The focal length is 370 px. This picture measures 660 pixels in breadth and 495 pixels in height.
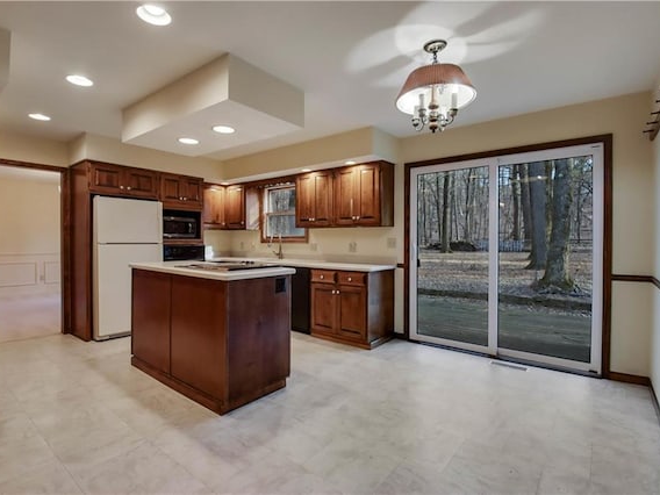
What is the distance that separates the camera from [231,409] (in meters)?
2.61

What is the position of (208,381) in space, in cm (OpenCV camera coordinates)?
(-90, 99, 269)

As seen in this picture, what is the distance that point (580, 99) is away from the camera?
3.37 meters

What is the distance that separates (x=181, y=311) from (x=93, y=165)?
2.69m

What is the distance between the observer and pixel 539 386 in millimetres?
3150

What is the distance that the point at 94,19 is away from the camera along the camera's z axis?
214 centimetres

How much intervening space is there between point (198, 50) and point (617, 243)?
3772mm

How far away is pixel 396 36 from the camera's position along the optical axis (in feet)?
7.61

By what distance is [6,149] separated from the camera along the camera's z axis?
424cm

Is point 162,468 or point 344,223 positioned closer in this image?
point 162,468

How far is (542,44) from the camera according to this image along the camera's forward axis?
244 cm

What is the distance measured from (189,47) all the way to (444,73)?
1669 mm

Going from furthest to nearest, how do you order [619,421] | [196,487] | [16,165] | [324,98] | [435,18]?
[16,165] > [324,98] > [619,421] > [435,18] > [196,487]

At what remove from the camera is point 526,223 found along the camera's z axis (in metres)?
3.87

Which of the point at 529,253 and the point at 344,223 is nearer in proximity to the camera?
the point at 529,253

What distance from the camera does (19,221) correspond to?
7.78m

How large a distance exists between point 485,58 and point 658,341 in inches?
96.6

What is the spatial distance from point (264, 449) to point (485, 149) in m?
3.57

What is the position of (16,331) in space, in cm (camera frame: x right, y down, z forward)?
(-413, 111, 476)

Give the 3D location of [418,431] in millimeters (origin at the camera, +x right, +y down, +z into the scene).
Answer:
(568, 1179, 2361)

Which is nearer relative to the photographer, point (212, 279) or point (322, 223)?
point (212, 279)

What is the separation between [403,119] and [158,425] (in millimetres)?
3518

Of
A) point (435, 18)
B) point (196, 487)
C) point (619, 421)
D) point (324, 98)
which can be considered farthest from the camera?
point (324, 98)
